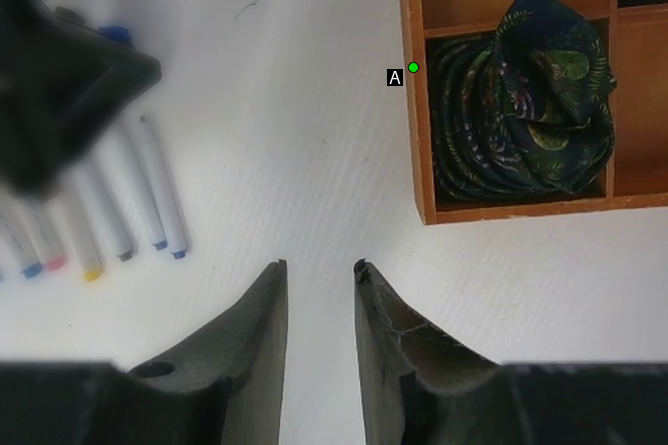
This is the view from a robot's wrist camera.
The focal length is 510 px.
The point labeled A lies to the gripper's right.
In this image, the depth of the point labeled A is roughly 234 millimetres.
